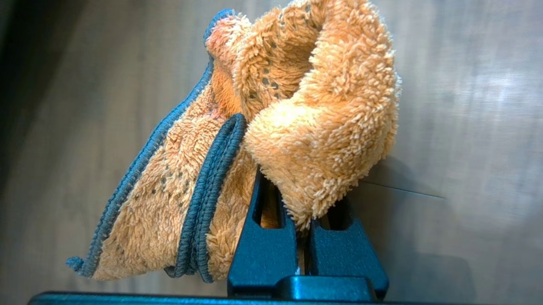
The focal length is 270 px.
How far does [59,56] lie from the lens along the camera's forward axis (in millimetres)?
259

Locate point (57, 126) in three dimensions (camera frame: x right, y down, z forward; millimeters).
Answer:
(-215, -26, 274)

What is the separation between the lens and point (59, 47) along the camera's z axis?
25.6cm

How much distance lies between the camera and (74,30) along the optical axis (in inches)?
9.73

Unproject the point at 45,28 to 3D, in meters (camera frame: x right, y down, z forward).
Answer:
(-0.215, -0.118, 0.259)

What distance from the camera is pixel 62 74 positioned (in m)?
0.261

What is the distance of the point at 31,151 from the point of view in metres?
0.290

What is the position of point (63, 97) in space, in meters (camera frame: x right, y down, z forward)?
(-0.203, -0.054, 0.266)

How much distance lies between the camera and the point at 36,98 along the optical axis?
27.6 cm

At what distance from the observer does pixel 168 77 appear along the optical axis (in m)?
0.180

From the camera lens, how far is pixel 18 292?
0.942ft

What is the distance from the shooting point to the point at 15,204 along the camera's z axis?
309 millimetres

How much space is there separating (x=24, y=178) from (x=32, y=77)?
111 mm
